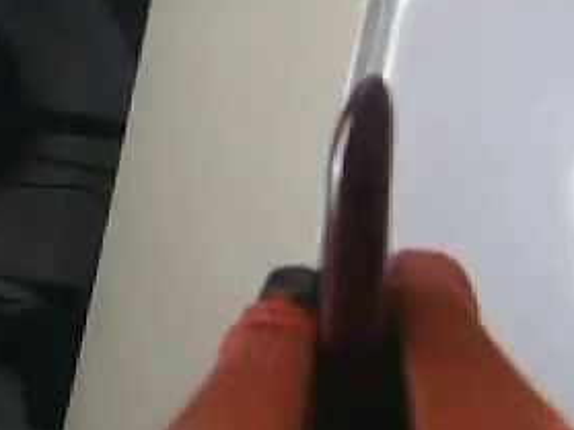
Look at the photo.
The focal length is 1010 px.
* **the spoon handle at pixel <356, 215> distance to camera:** 10 centimeters
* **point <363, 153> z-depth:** 10 centimeters
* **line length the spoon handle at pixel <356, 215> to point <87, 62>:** 154 centimeters
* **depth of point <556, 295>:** 29 centimeters
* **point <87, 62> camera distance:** 159 centimeters
